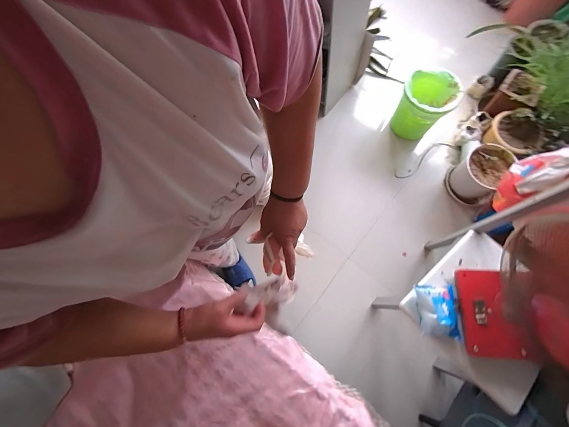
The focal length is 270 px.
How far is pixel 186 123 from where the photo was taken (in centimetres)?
19.1

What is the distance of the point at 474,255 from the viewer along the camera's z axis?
88.0cm

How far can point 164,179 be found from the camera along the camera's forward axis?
0.700ft

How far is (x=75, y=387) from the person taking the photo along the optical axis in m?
0.73

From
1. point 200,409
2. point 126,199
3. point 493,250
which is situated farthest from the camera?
point 493,250

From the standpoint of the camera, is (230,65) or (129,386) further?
(129,386)

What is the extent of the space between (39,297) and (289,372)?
680mm

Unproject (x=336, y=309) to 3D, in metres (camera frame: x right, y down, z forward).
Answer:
(0.259, 0.476, 1.320)

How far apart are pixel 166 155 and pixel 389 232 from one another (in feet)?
4.45

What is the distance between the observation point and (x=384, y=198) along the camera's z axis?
4.886 feet

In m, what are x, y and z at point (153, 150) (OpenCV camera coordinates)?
(-0.093, -0.045, 0.191)

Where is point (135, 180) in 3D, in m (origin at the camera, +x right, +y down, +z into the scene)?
(-0.112, -0.025, 0.201)

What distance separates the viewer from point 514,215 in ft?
2.56

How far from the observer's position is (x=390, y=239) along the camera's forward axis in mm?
1363

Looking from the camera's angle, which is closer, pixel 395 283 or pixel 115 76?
pixel 115 76

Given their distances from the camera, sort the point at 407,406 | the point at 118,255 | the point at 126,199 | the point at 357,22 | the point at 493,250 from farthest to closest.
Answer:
1. the point at 357,22
2. the point at 407,406
3. the point at 493,250
4. the point at 118,255
5. the point at 126,199

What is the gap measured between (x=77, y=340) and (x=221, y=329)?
0.617 ft

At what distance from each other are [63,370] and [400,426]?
1220 millimetres

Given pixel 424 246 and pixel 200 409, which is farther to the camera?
pixel 424 246

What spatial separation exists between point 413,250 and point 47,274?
1.35 meters

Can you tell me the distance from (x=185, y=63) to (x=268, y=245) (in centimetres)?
34.6

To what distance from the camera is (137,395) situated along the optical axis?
0.72m

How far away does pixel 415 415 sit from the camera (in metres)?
1.10
